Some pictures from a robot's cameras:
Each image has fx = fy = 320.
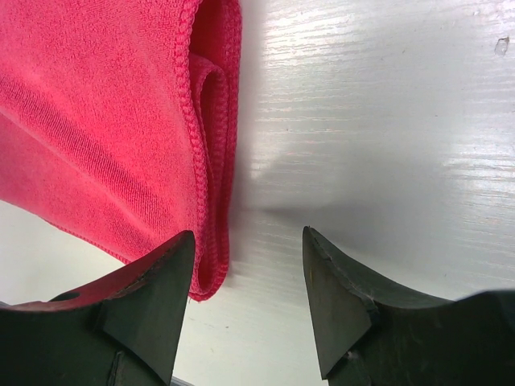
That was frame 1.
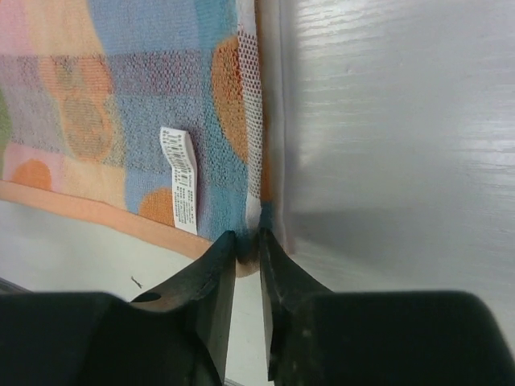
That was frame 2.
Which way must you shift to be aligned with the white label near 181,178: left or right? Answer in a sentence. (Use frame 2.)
For the white label near 181,178, it's left.
